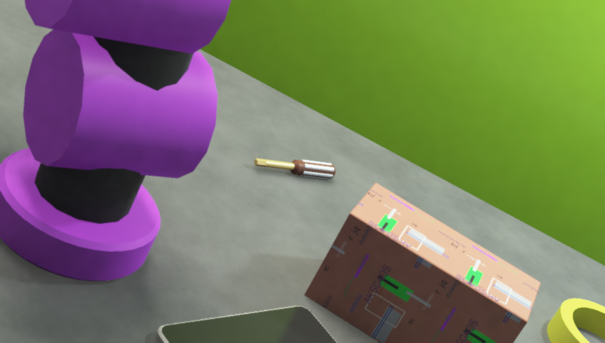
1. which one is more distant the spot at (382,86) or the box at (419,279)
spot at (382,86)
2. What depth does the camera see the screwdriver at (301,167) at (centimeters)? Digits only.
105.4
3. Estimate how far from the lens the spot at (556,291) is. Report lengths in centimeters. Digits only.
109.9
